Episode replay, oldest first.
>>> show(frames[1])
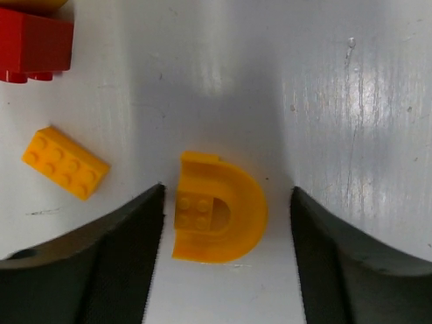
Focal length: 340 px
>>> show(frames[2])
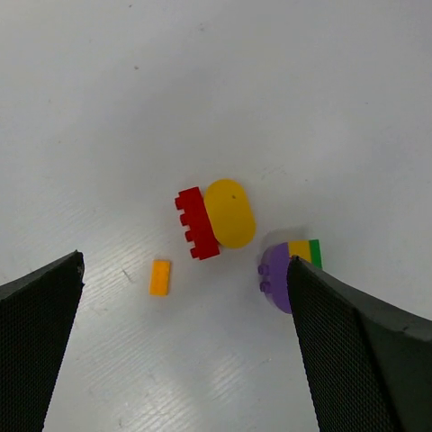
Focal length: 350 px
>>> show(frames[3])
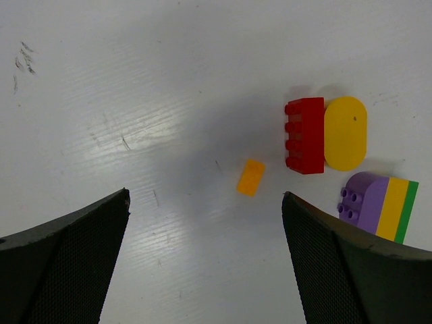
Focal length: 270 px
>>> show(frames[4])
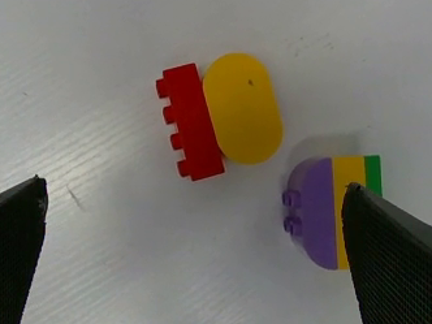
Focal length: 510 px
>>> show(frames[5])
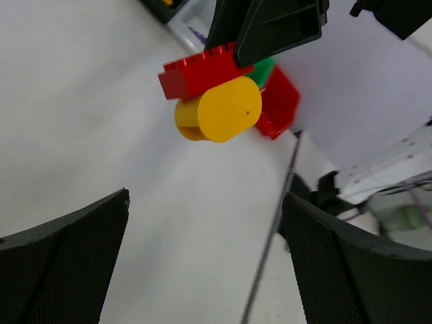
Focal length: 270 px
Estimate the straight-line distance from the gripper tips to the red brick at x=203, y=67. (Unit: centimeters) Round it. around 8 centimetres
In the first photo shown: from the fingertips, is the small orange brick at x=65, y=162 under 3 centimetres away no
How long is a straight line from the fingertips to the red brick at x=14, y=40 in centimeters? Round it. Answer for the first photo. around 9 centimetres
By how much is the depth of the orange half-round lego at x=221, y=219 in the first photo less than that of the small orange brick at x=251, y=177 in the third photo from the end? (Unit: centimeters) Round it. 9 centimetres
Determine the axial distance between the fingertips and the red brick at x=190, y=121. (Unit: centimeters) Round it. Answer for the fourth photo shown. around 10 centimetres
